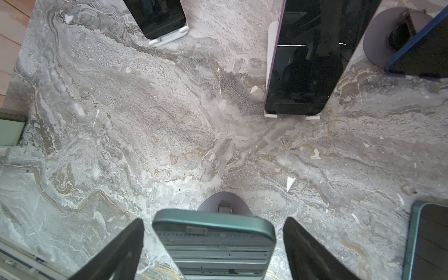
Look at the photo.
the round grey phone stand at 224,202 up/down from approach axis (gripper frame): 9 cm down
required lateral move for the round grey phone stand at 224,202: right
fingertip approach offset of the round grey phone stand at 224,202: 10 cm
